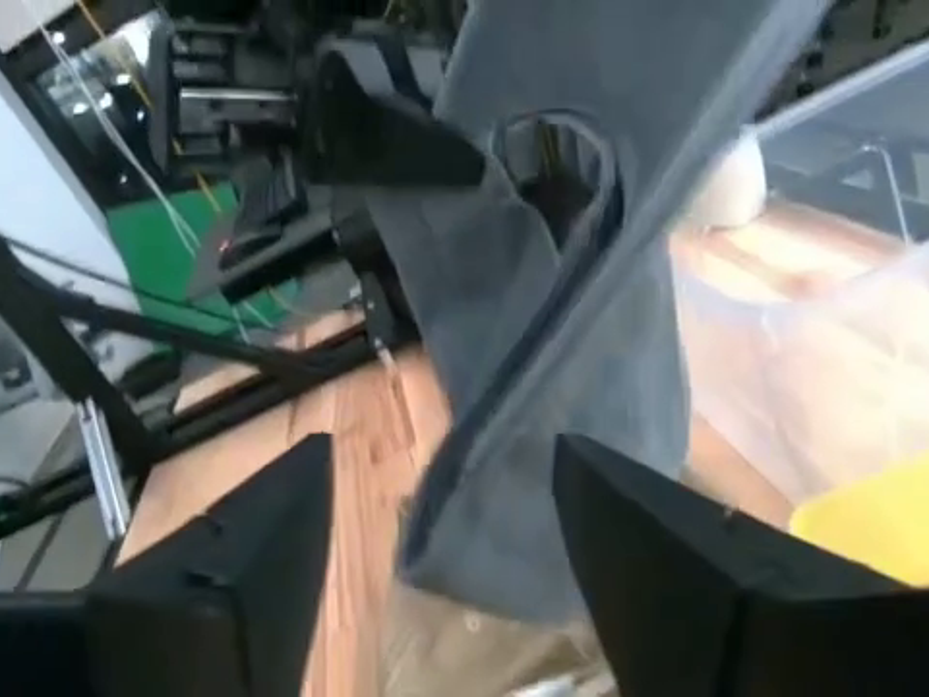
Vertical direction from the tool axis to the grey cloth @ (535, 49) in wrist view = up
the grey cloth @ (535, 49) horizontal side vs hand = right
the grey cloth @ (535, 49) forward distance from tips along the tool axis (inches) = 5
